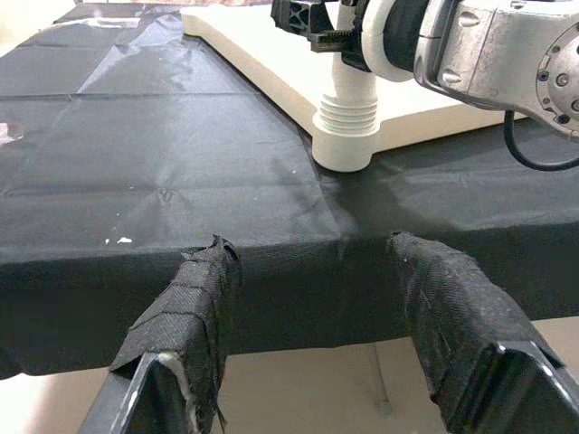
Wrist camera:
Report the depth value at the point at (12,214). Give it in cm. 24.1 centimeters.
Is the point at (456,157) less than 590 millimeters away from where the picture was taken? Yes.
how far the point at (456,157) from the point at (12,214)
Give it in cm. 33.5 centimeters.
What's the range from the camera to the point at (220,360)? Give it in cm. 8.1 centimeters.
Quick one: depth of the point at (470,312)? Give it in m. 0.068 meters.
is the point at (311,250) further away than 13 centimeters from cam Yes.
